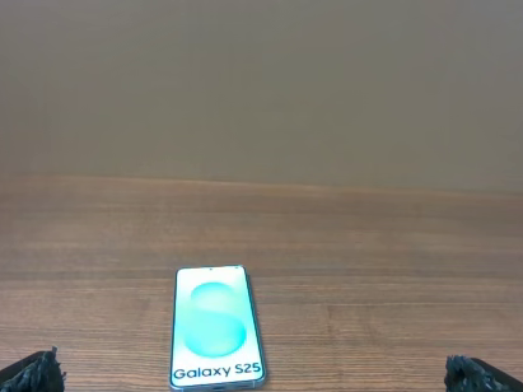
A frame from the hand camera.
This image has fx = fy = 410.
How far away from the viewer does the phone near (218, 362) sit?
1: 46.6cm 2: 31.0cm
Answer: 2
narrower than 20cm, the phone near (218, 362)?
1: No 2: Yes
Answer: 2
